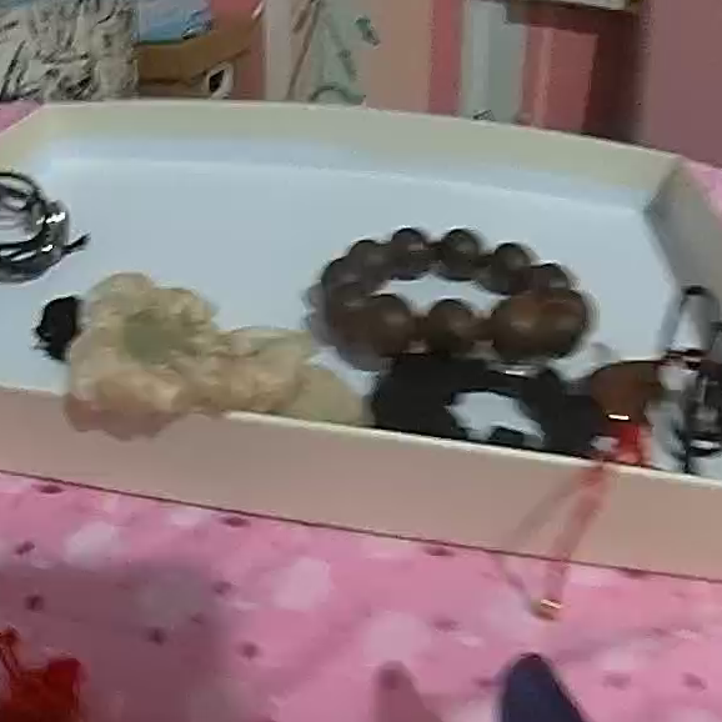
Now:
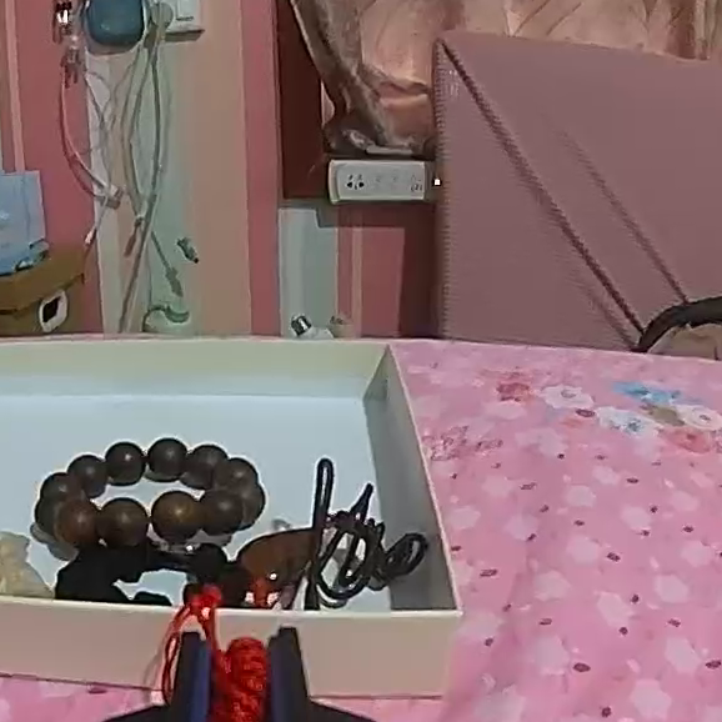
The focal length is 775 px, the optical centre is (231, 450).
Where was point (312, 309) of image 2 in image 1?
[495, 104]
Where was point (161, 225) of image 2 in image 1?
[338, 3]
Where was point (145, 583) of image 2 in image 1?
[485, 412]
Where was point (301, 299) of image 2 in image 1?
[484, 93]
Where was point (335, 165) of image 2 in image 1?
out of view
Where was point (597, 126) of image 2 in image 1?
out of view
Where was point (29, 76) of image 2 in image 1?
out of view
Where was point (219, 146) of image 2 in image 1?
out of view
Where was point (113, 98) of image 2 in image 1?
out of view
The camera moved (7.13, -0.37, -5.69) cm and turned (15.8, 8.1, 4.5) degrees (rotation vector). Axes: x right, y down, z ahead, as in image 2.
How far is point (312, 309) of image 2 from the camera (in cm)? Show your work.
Match in image 1: (495, 104)
Lens distortion: too large to triangulate
Depth ≈ 118.1 cm
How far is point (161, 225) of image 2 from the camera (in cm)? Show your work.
Match in image 1: (338, 3)
Lens distortion: too large to triangulate
Depth ≈ 114.2 cm
